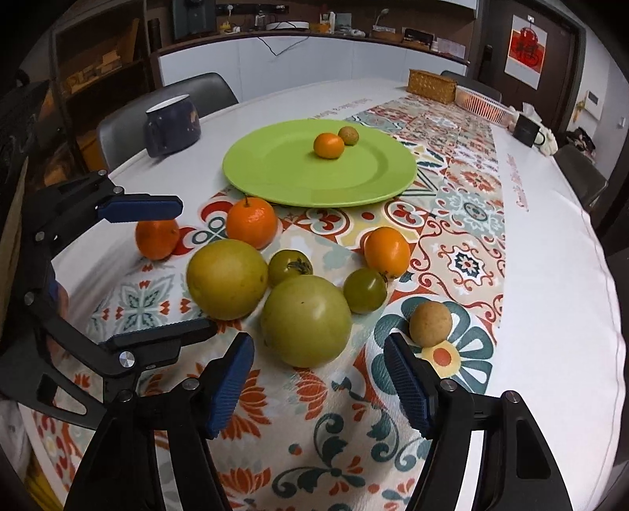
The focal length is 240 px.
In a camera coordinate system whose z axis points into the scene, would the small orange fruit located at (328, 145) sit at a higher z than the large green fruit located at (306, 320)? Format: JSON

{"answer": "yes"}

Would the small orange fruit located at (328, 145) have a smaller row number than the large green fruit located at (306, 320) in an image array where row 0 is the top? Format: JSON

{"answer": "yes"}

